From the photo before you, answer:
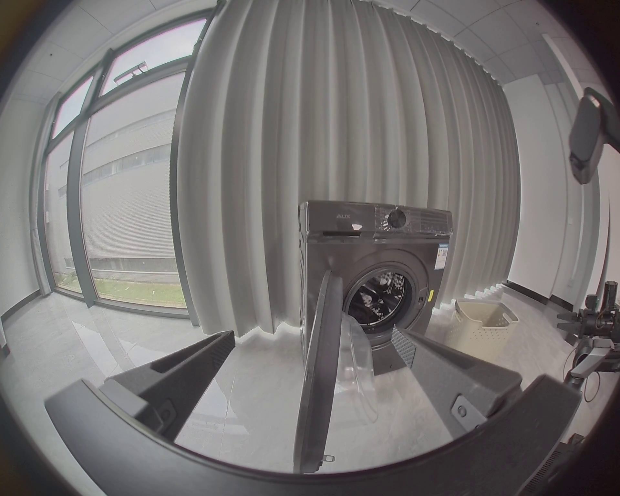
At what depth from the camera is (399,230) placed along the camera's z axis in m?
0.51

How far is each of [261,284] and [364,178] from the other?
86.4 cm

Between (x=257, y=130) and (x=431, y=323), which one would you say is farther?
(x=431, y=323)

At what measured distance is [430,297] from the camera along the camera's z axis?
61.3cm

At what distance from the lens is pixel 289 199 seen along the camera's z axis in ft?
2.87

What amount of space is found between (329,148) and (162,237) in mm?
1310

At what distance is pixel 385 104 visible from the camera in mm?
795

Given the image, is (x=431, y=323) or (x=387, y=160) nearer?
(x=387, y=160)

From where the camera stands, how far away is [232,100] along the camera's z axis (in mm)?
655

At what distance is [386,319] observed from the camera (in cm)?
69.0

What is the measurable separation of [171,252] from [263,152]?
3.256ft

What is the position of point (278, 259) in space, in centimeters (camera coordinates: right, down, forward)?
(-17.5, 6.6, 96.9)

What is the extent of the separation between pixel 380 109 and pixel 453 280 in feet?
4.81

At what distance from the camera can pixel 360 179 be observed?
3.028 feet

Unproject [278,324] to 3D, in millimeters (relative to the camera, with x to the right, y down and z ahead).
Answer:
(-203, 521, 1068)

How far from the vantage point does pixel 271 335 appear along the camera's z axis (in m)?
1.04

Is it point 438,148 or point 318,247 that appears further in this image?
point 438,148

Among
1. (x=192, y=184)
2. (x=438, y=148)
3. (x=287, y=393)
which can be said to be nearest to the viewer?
(x=287, y=393)

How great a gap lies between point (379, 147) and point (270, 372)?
4.687 ft

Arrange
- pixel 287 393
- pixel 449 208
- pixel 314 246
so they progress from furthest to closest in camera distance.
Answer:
pixel 449 208, pixel 287 393, pixel 314 246

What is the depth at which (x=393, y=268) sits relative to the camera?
0.56 m

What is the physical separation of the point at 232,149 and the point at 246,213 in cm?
34.9

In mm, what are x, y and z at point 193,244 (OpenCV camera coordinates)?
(-643, -20, 828)
